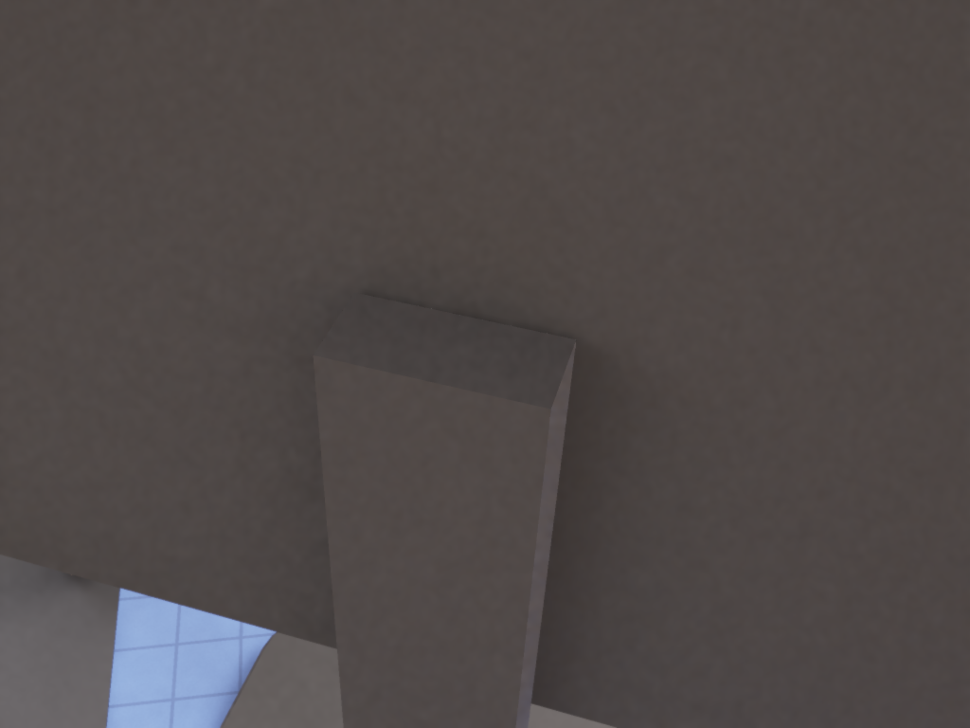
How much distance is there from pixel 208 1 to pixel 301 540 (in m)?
0.168

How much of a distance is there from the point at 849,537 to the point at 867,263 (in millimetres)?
80

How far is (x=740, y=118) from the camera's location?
206mm

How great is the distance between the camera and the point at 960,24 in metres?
0.184

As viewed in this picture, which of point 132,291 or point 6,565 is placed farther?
point 6,565

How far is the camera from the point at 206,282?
273 millimetres

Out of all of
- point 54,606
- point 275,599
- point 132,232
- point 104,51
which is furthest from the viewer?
point 54,606

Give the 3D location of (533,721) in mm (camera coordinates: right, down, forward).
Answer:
(22, 158, 473)

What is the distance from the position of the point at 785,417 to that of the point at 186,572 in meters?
0.211

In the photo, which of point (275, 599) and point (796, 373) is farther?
point (275, 599)

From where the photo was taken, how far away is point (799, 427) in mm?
248

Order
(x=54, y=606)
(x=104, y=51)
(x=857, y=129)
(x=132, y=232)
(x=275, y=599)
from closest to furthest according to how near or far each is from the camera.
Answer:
(x=857, y=129), (x=104, y=51), (x=132, y=232), (x=275, y=599), (x=54, y=606)

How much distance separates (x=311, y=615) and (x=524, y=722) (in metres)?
0.078

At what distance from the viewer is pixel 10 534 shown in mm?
376

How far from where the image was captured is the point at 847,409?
0.241 m

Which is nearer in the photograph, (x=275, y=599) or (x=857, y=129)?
(x=857, y=129)

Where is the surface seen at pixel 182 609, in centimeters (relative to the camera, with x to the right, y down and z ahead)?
(-14.8, 12.0, 52.3)

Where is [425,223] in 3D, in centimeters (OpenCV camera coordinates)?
(-1.3, -3.2, 24.2)

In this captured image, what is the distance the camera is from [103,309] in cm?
29.0

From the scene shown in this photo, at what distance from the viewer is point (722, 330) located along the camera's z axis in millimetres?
237

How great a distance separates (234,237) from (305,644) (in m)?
0.288

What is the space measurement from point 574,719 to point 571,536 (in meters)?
0.213

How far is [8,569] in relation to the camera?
1.755 ft
